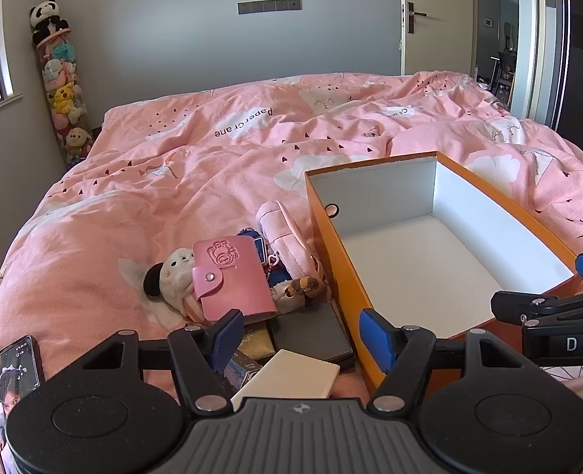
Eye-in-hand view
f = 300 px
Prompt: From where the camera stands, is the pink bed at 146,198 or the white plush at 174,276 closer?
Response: The white plush is closest.

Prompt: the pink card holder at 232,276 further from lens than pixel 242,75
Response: no

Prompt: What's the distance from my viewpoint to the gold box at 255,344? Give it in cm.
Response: The depth is 28.5 cm.

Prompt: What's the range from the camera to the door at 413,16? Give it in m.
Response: About 1.629 m from the camera.

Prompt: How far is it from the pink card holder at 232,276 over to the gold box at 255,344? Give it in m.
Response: I'd say 0.074 m.

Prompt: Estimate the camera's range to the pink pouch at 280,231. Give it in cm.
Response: The camera is 34.8 cm from the pink pouch at 280,231.

